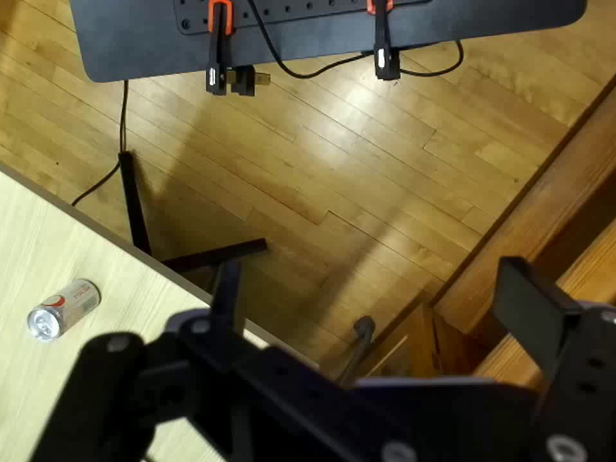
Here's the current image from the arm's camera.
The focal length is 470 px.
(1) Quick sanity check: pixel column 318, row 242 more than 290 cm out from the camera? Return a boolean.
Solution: False
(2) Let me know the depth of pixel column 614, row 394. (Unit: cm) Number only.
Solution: 8.8
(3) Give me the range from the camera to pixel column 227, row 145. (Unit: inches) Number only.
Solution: 51.0
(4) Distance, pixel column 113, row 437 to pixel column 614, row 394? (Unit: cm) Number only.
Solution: 9.0
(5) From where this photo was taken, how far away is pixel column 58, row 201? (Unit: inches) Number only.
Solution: 28.2
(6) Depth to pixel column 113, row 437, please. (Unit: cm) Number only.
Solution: 8.2
